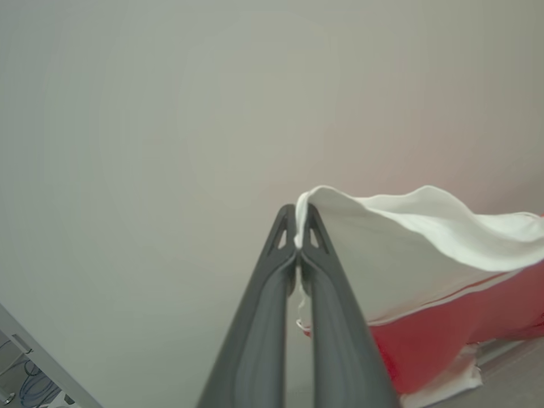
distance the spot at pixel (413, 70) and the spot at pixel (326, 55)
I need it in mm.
92mm.
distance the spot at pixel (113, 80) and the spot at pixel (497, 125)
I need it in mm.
408mm.
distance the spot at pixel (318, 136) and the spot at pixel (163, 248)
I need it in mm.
226mm.
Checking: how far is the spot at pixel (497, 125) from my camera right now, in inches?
12in.
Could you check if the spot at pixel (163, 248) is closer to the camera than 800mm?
Yep.
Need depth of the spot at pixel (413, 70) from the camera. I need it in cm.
26cm.
